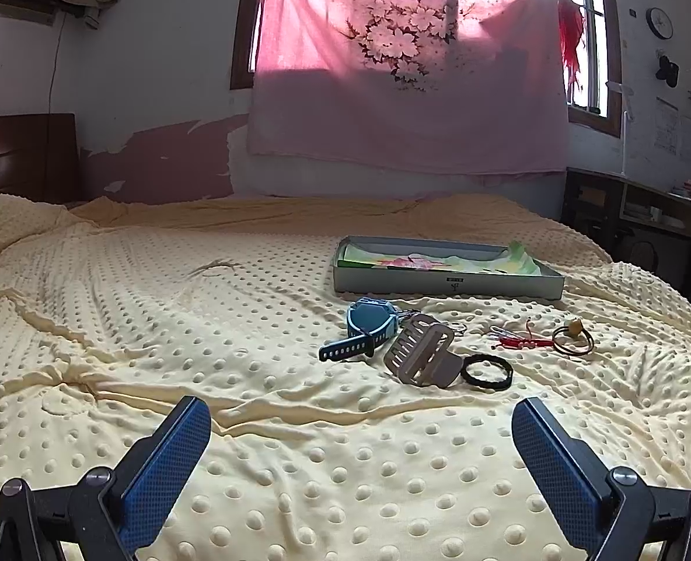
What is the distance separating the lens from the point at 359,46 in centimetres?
124.2

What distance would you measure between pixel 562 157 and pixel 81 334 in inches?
65.31

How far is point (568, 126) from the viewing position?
1239mm

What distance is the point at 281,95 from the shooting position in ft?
4.29

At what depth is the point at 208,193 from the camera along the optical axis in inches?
57.87

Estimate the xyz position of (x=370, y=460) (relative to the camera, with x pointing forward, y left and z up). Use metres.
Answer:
(0.201, -0.015, -0.110)

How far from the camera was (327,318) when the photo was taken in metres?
0.42

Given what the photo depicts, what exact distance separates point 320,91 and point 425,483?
4.698ft

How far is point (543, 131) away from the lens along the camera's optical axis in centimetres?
126.0

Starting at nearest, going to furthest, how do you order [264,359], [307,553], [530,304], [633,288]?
[307,553], [264,359], [530,304], [633,288]

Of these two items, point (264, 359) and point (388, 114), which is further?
point (388, 114)

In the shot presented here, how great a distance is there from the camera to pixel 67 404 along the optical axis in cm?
20.1

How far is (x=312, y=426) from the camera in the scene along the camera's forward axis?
23.4cm

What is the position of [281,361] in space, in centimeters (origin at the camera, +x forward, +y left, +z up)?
(28.8, 5.3, -6.7)

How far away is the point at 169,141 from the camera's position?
54.83 inches

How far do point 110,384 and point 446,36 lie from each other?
5.166ft

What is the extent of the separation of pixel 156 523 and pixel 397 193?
4.723ft

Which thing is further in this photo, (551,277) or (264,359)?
(551,277)

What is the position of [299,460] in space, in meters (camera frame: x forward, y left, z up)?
(0.202, 0.030, -0.112)

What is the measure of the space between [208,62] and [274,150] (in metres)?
0.53

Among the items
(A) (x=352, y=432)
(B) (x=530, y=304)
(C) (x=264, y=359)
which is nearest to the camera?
(A) (x=352, y=432)

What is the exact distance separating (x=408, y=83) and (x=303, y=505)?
1.46m

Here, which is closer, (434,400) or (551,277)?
(434,400)
